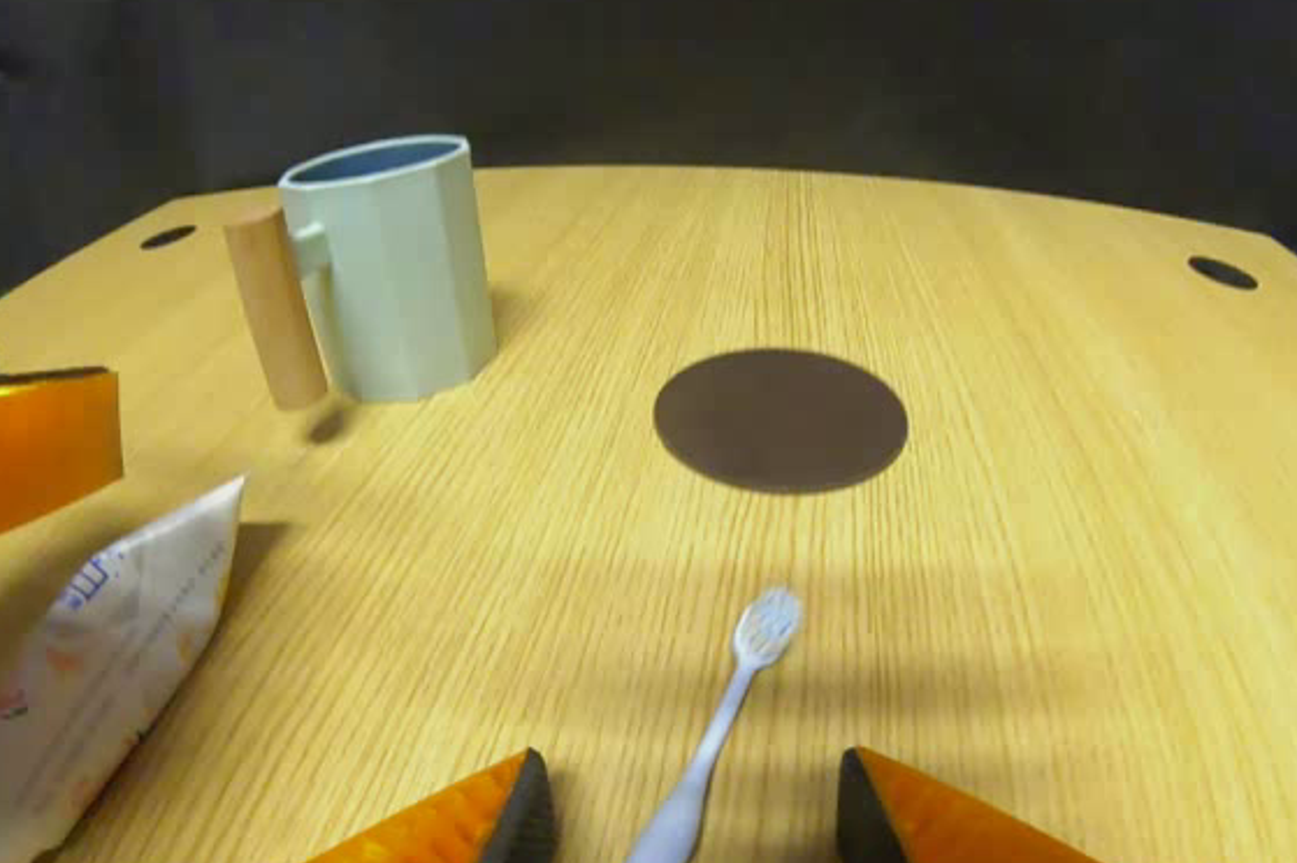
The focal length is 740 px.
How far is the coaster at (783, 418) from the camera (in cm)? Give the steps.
Real span ≈ 8.8 cm
Edge pixels: (653, 422), (908, 422)
Span in pixels = 908 - 653 = 255 px
Distance = focal length × real span / span in pixels = 740 × 8.8 / 255 = 25.5 cm
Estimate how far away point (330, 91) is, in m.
0.506
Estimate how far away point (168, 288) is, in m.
0.389
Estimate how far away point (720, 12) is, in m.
0.428
